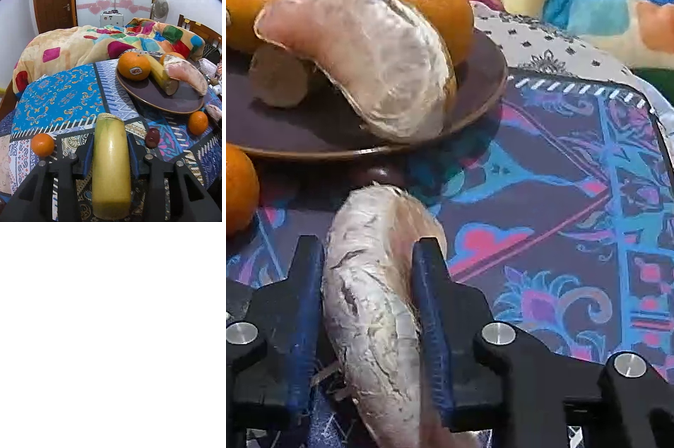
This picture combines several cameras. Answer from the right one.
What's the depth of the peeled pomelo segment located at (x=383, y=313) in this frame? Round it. 4 inches.
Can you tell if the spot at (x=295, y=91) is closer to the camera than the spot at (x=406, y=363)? No.
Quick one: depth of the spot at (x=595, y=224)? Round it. 7 inches.
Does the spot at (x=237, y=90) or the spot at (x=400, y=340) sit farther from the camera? The spot at (x=237, y=90).
